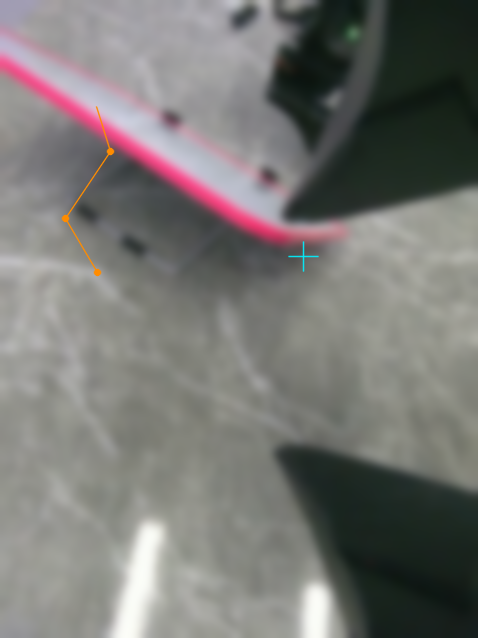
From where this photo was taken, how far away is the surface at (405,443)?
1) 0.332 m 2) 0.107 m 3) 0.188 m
1

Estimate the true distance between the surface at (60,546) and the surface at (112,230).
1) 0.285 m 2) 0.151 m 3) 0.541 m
1

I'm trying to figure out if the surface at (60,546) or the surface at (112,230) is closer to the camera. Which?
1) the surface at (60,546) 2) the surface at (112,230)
1

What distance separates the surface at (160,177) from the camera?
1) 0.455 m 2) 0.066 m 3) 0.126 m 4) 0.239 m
1

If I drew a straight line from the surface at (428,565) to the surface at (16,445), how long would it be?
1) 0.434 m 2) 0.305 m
2

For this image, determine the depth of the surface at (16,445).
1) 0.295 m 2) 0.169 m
1

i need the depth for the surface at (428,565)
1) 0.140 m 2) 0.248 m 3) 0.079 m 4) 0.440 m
3

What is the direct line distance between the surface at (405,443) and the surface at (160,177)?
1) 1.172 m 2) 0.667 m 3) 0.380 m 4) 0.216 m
3

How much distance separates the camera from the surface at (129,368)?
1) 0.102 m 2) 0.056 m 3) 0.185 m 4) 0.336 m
4

